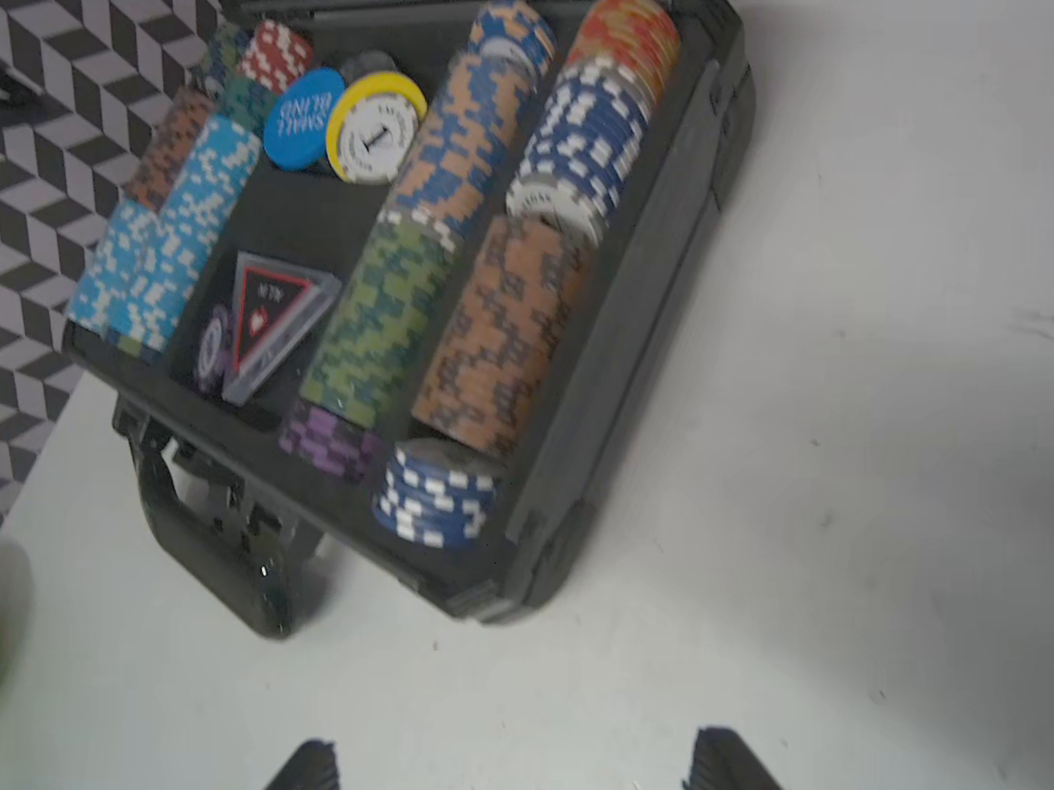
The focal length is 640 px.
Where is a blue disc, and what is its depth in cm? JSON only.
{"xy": [298, 122], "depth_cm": 32.3}
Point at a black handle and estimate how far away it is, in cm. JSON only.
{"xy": [234, 558], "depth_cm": 29.7}
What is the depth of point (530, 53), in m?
0.247
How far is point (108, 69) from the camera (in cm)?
48.7
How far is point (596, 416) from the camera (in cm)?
21.7
